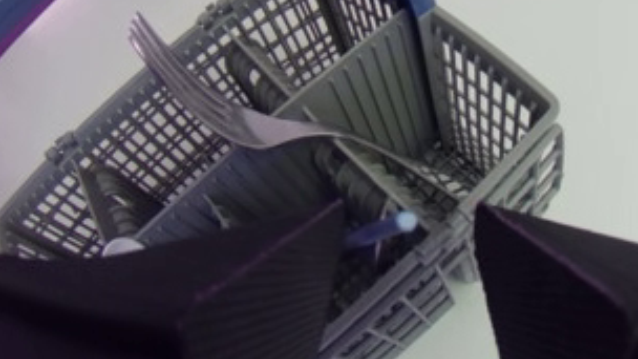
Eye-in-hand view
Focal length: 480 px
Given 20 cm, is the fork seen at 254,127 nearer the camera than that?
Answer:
yes
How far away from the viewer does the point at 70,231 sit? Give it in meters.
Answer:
Estimated at 0.236 m.
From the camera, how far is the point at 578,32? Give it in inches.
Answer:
About 10.8 in from the camera.
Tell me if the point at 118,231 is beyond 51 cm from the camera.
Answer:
no
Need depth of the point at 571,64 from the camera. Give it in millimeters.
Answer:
Estimated at 267 mm.
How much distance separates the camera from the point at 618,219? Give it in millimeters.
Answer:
221 mm from the camera.
